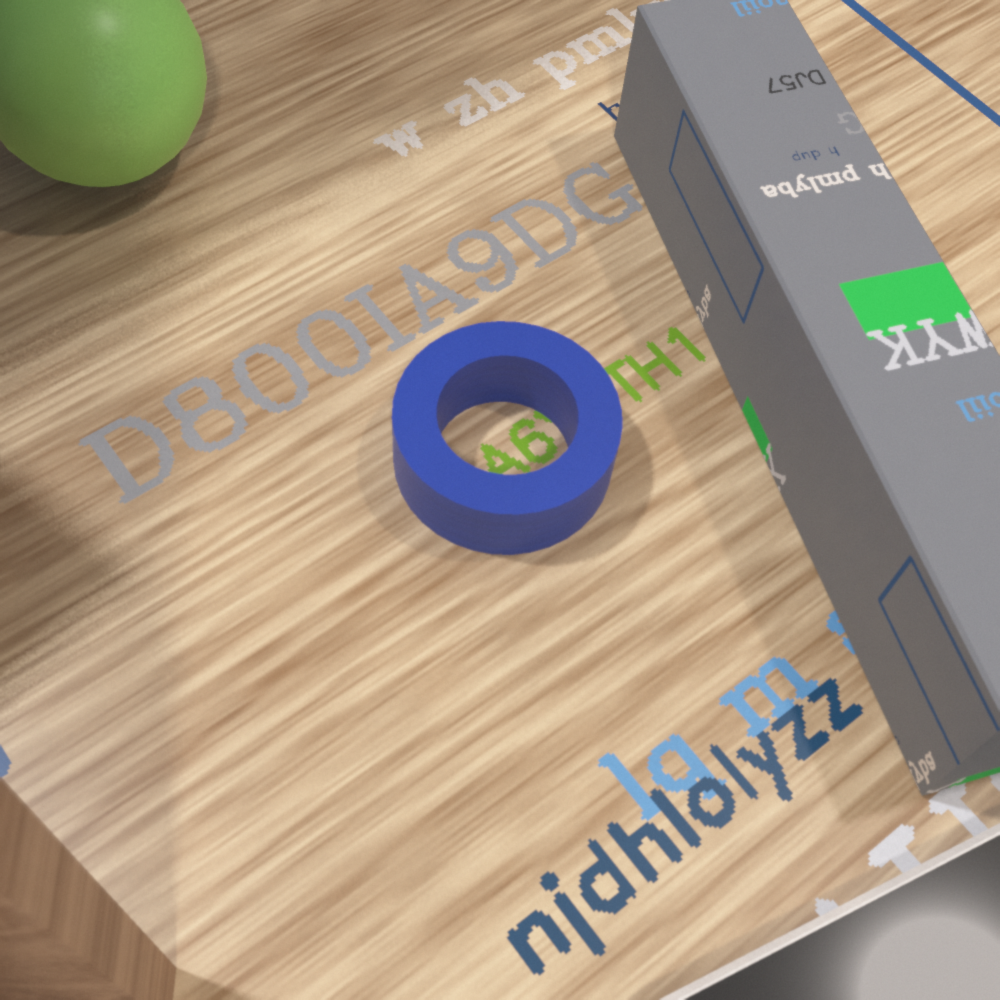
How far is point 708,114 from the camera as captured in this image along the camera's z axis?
0.299 m

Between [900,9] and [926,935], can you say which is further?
[900,9]

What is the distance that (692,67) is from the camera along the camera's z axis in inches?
12.06

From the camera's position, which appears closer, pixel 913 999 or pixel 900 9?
pixel 913 999

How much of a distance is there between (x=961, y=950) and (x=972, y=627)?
63 millimetres

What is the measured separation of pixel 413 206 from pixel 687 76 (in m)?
0.080

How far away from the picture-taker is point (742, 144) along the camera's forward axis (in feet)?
0.966

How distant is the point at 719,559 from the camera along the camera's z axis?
0.957ft

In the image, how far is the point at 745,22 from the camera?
315mm

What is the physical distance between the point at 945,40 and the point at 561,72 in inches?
4.68

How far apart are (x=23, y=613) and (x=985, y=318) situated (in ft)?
0.810

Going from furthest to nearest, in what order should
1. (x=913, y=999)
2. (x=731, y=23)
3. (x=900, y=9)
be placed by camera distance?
(x=900, y=9)
(x=731, y=23)
(x=913, y=999)

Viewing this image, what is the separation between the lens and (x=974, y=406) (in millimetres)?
261

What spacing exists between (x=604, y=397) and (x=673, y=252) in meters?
0.063

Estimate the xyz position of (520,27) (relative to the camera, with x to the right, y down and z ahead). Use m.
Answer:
(0.006, -0.140, 0.376)

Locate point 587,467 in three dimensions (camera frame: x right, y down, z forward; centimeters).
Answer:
(1.9, -0.7, 27.9)

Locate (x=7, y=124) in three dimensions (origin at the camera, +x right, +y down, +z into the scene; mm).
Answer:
(-117, -89, 302)

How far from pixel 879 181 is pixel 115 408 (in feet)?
0.609

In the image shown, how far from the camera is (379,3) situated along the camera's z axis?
1.240 feet

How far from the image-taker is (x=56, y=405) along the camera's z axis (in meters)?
0.302

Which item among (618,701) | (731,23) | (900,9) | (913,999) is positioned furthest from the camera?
(900,9)

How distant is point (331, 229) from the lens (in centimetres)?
33.4

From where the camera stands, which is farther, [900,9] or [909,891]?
[900,9]
